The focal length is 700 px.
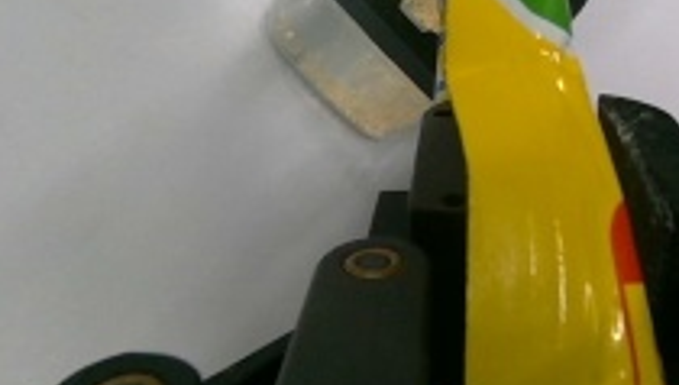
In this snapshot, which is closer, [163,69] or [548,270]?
[548,270]

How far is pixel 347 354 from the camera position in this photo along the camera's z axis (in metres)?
0.07

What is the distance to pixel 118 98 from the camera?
250 millimetres

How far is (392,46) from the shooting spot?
200mm

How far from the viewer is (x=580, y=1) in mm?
212

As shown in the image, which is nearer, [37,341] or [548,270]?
[548,270]

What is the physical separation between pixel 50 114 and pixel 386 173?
0.12m

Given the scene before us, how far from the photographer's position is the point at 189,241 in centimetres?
25.3

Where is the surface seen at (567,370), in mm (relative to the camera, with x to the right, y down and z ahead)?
(22, 17, 66)

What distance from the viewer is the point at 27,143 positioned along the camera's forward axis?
0.24 m

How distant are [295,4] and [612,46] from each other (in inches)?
6.58

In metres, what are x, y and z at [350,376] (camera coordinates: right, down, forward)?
(0.001, 0.016, 0.063)

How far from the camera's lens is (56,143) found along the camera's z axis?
0.799ft

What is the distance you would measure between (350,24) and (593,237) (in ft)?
0.49

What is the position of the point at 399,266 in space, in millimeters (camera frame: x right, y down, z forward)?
(7, 8, 77)

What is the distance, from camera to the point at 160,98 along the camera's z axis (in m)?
0.25

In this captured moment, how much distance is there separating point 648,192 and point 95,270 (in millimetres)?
200

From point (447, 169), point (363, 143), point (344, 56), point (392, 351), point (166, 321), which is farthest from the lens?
point (363, 143)

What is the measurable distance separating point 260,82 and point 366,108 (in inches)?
1.62

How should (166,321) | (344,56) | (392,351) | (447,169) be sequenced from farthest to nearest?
1. (166,321)
2. (344,56)
3. (447,169)
4. (392,351)

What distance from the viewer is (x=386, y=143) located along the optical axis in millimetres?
278

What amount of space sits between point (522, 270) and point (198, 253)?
194mm

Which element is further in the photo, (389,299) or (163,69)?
(163,69)
